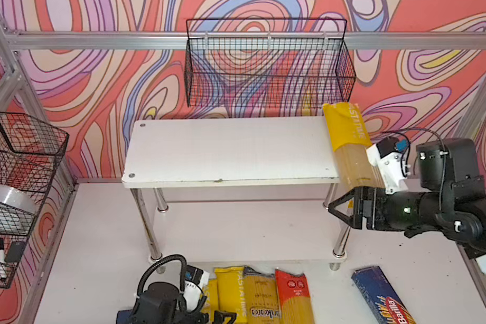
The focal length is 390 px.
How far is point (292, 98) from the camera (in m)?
1.07
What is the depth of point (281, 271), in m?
1.00
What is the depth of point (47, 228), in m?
1.14
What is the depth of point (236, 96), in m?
1.06
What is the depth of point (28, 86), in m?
0.99
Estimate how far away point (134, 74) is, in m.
1.01
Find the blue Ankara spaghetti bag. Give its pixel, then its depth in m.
(267, 314), 0.913 m
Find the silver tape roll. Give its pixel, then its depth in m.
(7, 198), 0.748 m
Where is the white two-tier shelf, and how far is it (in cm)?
(283, 151), 80.2 cm
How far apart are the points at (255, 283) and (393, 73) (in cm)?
65.9
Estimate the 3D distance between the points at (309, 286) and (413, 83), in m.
0.61
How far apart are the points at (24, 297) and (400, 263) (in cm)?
100.5
